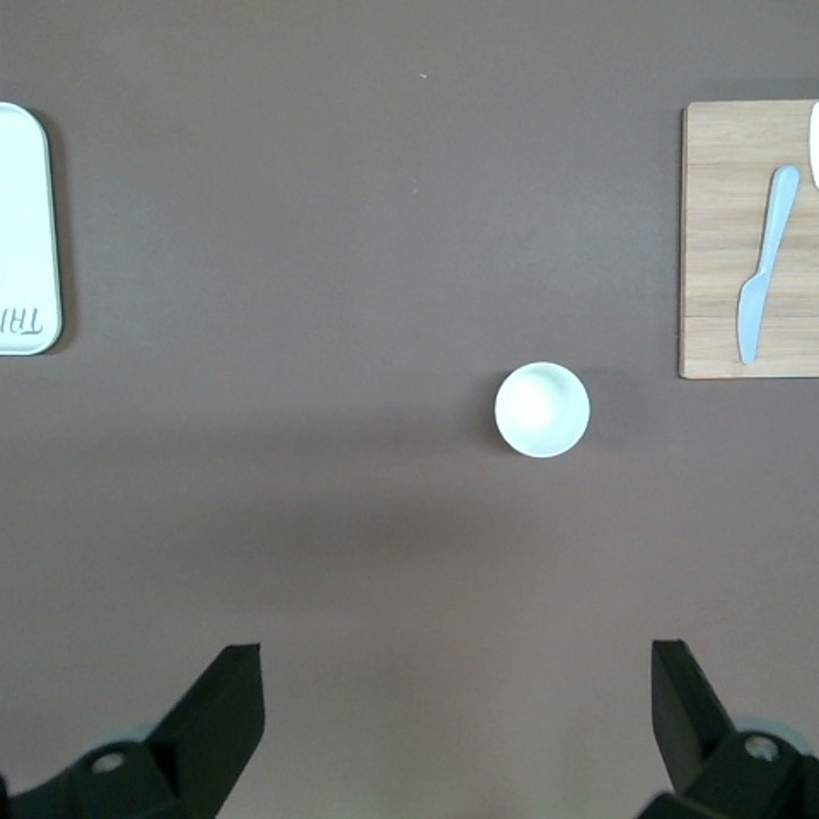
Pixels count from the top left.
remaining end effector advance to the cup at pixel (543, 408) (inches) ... 17.2
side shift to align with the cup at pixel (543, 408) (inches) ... 2.1 right
